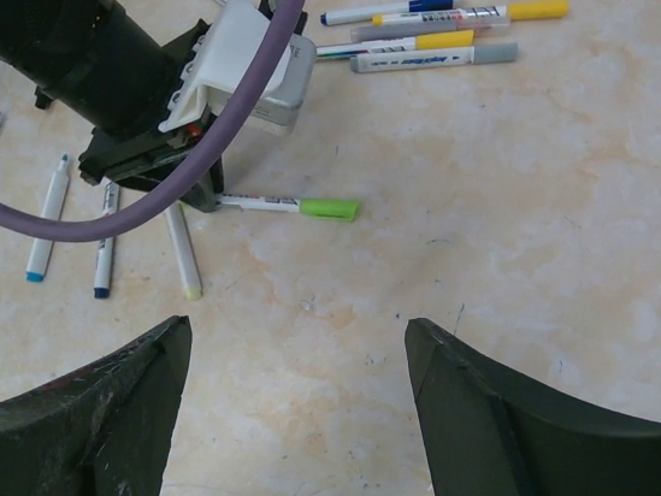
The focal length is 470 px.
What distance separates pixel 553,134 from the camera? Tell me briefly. 33.7 centimeters, roughly.
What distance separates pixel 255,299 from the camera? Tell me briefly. 33.7 centimeters, roughly.
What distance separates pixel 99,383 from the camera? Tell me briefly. 8.8 centimeters, roughly.
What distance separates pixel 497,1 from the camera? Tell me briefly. 37.5 centimeters, roughly.
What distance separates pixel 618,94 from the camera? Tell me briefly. 33.8 centimeters, roughly.
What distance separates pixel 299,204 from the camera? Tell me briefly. 34.9 centimeters, roughly.
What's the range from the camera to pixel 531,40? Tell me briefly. About 36.0 centimeters.
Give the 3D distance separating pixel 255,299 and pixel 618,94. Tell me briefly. Estimated: 29.2 centimeters.
